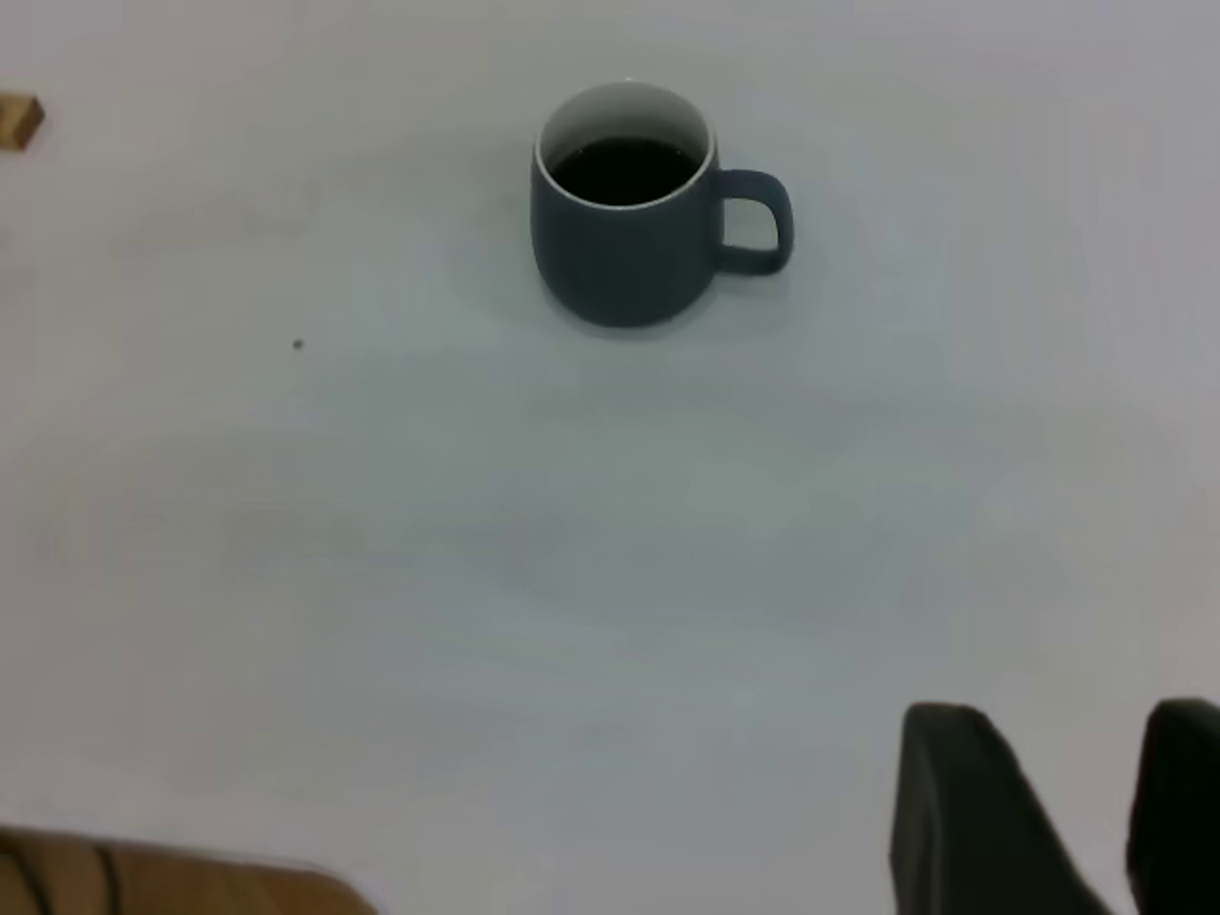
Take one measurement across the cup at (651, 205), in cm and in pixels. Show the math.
Real size ~ 10.9 cm
Opposite edges: (600, 86), (692, 301)
Size in pixels = sqrt((692 - 600)**2 + (301 - 86)**2) = 234 px
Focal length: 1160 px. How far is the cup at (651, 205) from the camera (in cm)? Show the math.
Depth = focal length * real size / size in pixels = 1160 * 10.9 / 234 = 54.0 cm
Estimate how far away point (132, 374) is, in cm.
55.6
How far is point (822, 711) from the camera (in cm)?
47.1
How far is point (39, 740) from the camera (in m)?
0.472
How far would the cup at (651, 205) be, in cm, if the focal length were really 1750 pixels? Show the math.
Depth = focal length * real size / size in pixels = 1750 * 10.9 / 234 = 81.5 cm
